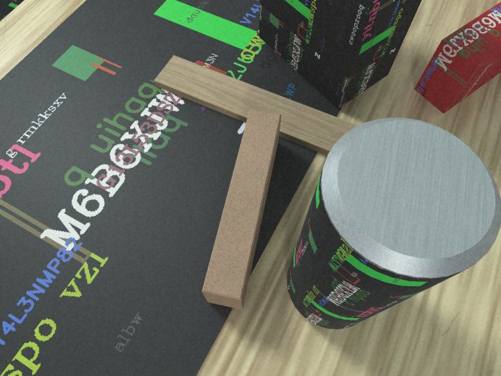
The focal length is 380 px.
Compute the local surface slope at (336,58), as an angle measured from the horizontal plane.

roughly 90 degrees

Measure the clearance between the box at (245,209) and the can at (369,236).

roughly 0.022 m

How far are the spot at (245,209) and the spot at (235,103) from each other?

roughly 0.101 m

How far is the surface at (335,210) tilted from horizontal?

roughly 45 degrees

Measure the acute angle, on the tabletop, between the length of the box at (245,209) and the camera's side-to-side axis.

roughly 78 degrees

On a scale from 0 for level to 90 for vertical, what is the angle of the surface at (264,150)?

roughly 0 degrees

